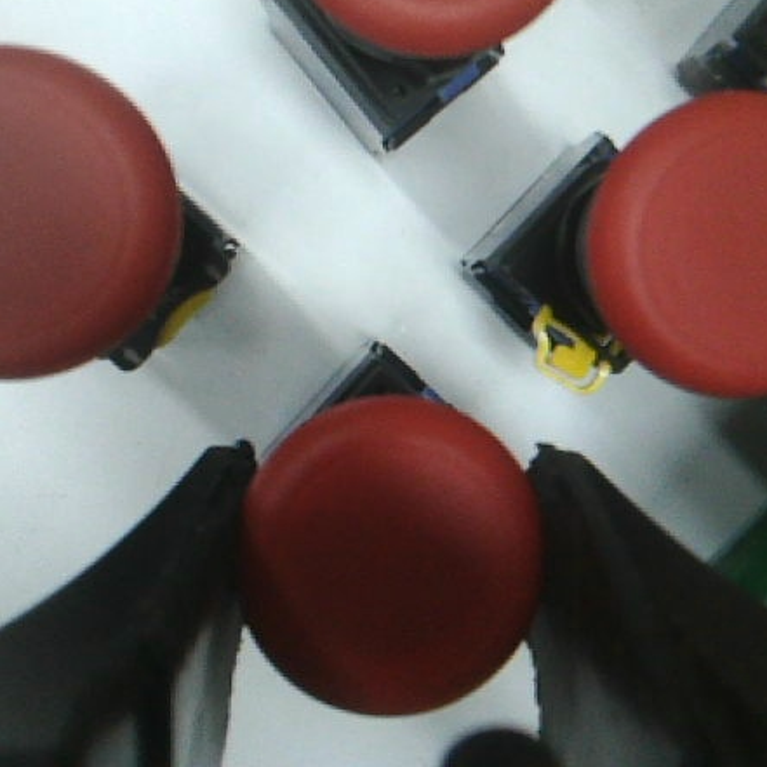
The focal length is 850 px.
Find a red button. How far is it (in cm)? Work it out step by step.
Pixel: (7, 223)
Endpoints: (6, 47), (6, 376)
Apparent size = 376 − 47 = 329 px
Physical size ≈ 3.7 cm
Distance from the camera = focal length × physical size ÷ apparent size = 850 × 3.7 ÷ 329 = 9.6 cm
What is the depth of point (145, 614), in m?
0.08
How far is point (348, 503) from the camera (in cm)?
10.4
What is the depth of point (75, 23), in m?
0.17
